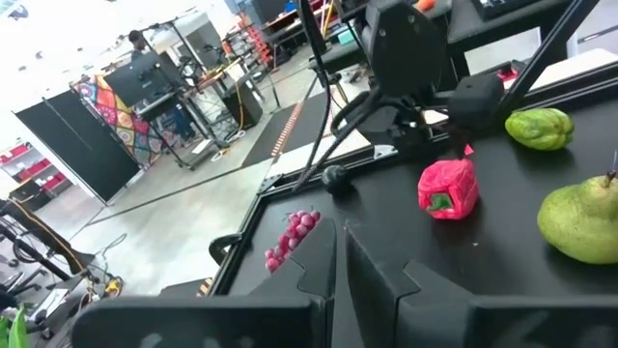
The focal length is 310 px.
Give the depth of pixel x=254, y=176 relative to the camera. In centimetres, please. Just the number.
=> 301.1
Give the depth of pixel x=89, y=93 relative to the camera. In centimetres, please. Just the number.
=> 449.0
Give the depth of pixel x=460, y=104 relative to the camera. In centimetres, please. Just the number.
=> 32.2
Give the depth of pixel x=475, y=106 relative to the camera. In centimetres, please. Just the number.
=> 31.2
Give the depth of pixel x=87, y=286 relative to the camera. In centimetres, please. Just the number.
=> 262.8
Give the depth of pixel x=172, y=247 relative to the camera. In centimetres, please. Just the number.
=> 267.3
